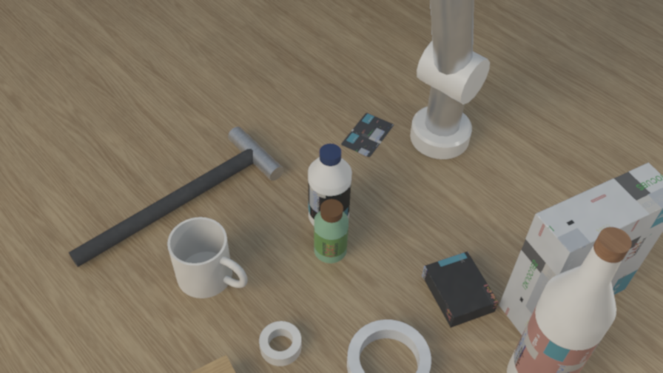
Query: Between the card seen at (x=367, y=135) and the spot at (x=1, y=320), how far is it in inches?
Result: 23.7 in
Query: Between the bottle seen at (x=328, y=180) and the hammer seen at (x=182, y=195), how far is it in inches?
Result: 9.2 in
Query: Between the spot at (x=653, y=237) and the box seen at (x=577, y=232), how far is it in inches?
Result: 6.0 in
Query: Between the spot at (x=422, y=79) and the spot at (x=179, y=197), how far is it in inches?
Result: 15.7 in
